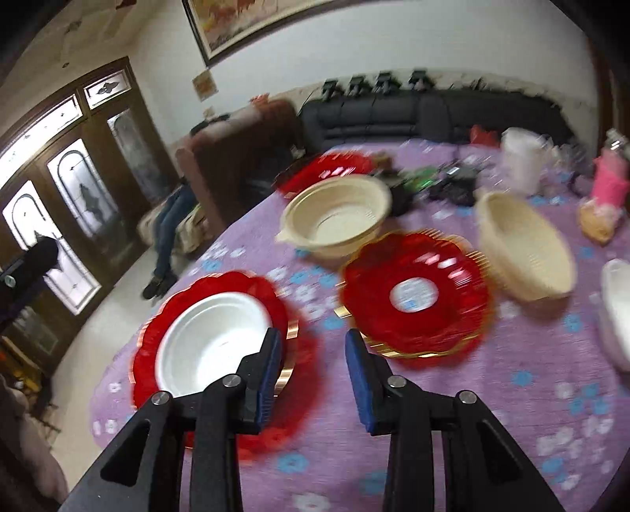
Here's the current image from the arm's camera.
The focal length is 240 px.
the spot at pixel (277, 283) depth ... 315mm
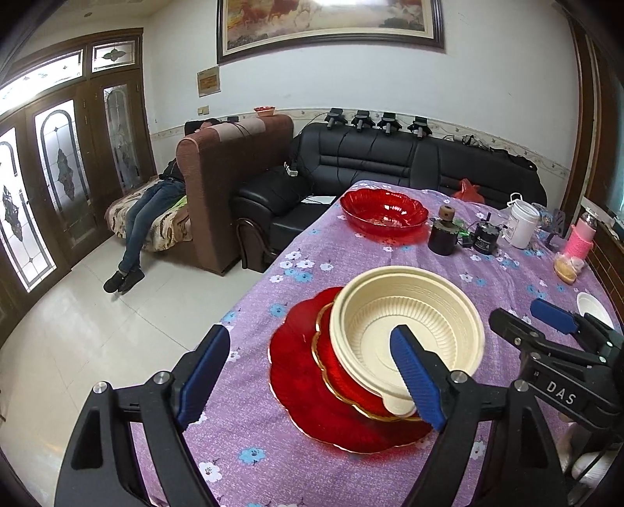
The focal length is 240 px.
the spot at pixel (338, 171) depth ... 1518mm
